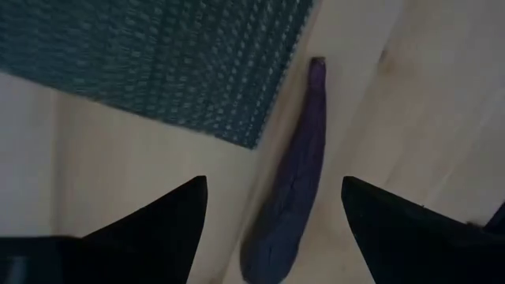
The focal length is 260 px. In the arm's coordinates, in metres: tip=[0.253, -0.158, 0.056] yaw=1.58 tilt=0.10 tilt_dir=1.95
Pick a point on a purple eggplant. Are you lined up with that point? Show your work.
Purple eggplant: pixel (300, 189)
Where the gripper would land: (260, 141)
Gap right in the picture: about 0.026 m
Gap up in the picture: about -0.031 m
Picture right, in the arm's axes = (cos(yaw), sin(yaw)) = (cos(1.58), sin(1.58)) = (-0.009, 1.000)
Picture up, in the arm's axes = (-sin(yaw), cos(yaw)) = (-1.000, -0.009)
Move = gap right * picture right + gap up * picture up = 0.026 * (-0.009, 1.000) + (-0.031) * (-1.000, -0.009) = (0.031, 0.026) m
Target = tip + move = (0.253, -0.158) + (0.031, 0.026) = (0.284, -0.132) m
Distance to move = sqrt(0.031^2 + 0.026^2) = 0.040 m
Lined up (within 0.02 m)? 0.040 >= 0.02, so no
